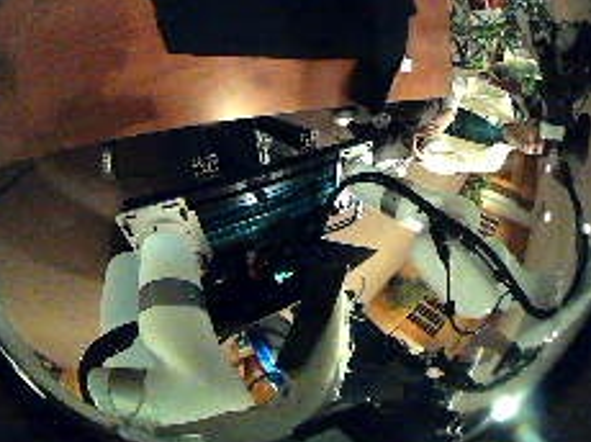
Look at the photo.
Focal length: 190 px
(1) From this vantage point, how far off is the surface at 204,47? Reply in plain English.
Solution: I'd say 14.4 centimeters.
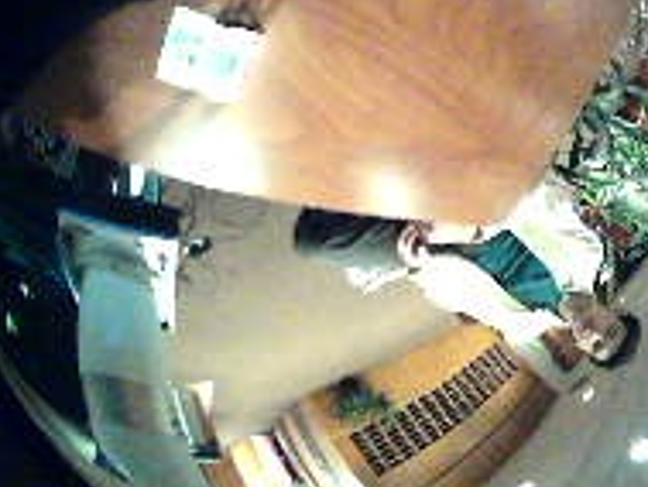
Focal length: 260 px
(2) From this vantage point, how far off is the surface at 217,210? Reply in plain English.
Solution: I'd say 111.8 centimeters.
